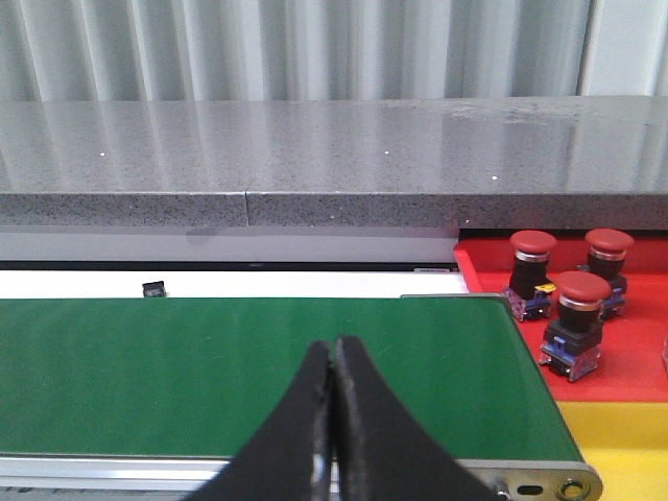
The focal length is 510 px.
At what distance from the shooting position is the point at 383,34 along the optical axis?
3.058 ft

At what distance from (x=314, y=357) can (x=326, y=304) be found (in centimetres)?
27.8

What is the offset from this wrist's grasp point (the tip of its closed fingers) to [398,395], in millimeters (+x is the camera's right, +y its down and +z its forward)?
(35, 56, 173)

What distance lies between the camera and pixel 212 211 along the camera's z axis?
0.543 meters

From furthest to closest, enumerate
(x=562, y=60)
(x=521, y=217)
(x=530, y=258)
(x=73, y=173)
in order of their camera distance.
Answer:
1. (x=562, y=60)
2. (x=73, y=173)
3. (x=521, y=217)
4. (x=530, y=258)

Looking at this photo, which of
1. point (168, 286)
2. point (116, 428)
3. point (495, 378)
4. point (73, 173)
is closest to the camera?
point (116, 428)

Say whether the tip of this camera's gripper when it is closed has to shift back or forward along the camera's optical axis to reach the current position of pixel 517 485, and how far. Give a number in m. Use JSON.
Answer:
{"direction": "forward", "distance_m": 0.126}

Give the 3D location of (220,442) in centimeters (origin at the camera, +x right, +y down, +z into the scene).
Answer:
(-5.5, 10.3, 26.1)

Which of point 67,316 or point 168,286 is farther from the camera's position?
point 168,286

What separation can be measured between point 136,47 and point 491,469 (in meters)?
0.989

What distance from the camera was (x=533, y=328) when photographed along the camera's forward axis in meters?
0.458

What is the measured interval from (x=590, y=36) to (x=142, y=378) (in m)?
0.956

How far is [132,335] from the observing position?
350 millimetres

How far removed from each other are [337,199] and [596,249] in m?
0.241

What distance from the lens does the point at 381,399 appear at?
86 mm

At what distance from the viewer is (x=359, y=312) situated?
0.368 m

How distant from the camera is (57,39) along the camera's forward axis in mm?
984

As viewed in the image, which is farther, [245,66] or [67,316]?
[245,66]

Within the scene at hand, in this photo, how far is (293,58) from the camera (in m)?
0.974

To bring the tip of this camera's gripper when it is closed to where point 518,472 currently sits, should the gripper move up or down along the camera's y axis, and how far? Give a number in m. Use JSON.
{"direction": "down", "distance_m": 0.076}

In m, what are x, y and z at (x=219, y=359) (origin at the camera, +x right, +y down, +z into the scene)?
(-0.069, 0.076, 0.323)

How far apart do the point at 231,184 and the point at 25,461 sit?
34.9 centimetres

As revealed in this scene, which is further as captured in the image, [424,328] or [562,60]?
[562,60]

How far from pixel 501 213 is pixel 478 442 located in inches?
12.03

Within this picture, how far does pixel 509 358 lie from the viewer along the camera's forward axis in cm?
31.8

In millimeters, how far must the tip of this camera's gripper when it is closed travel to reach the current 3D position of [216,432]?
177

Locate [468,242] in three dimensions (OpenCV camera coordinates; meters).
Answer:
(0.146, 0.004, 0.546)
